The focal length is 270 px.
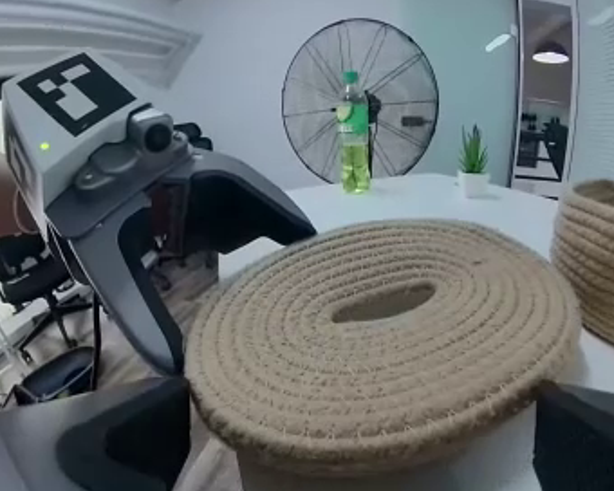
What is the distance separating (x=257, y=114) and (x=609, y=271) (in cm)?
265.3

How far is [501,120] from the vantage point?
165.8 centimetres

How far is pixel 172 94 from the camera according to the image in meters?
2.633

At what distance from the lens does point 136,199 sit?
15.0 centimetres

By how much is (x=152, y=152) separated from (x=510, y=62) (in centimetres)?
242.6

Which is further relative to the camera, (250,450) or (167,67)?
(167,67)

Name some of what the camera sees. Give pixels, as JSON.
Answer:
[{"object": "big fan", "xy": [400, 98]}, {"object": "lid", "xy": [465, 327]}]

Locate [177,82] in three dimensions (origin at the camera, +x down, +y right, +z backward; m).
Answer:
(-1.673, -1.383, -2.555)

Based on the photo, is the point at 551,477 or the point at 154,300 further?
the point at 154,300

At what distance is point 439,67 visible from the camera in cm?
168.8

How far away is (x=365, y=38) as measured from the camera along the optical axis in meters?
1.019

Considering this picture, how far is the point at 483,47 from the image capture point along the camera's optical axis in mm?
1504

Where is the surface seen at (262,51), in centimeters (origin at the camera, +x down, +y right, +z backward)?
(-168.2, -43.5, -213.3)

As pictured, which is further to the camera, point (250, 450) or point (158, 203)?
point (158, 203)

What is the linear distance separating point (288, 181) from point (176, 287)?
1.322 metres

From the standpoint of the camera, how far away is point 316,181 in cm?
242.3

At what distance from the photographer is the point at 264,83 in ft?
7.347

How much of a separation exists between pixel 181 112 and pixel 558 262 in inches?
128.27
